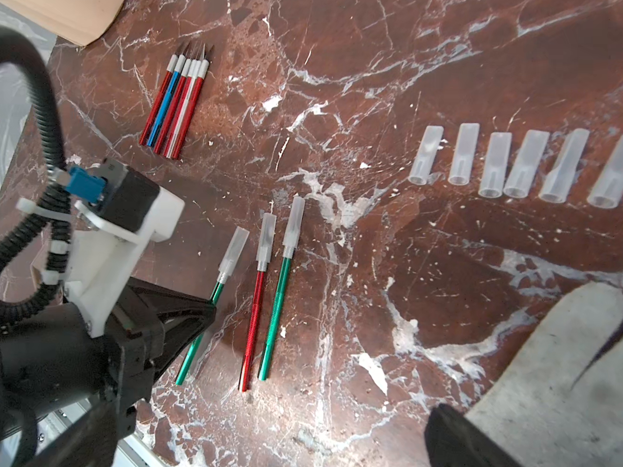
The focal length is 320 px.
Prompt: Counting pixel columns from the left edge, does the bare knives at (x=176, y=105) come after the middle column?
A) yes B) no
Response: B

Prompt: To tow the bare knives at (x=176, y=105) over to the glove at (x=589, y=390), which way should the robot drag it, left or right?
A) right B) left
Response: A

Prompt: From the camera's view, to sweep the glove at (x=589, y=390) away from the gripper, do you sweep to the right?
A) yes B) no
Response: A

Prompt: Pulled directly away from the camera, would the glove at (x=589, y=390) lead the way ahead of the bare knives at (x=176, y=105)?
A) yes B) no
Response: B

Prompt: Would a student be correct in claiming the camera is closer to the glove at (x=589, y=390) than to the bare knives at (x=176, y=105)?
A) no B) yes
Response: B

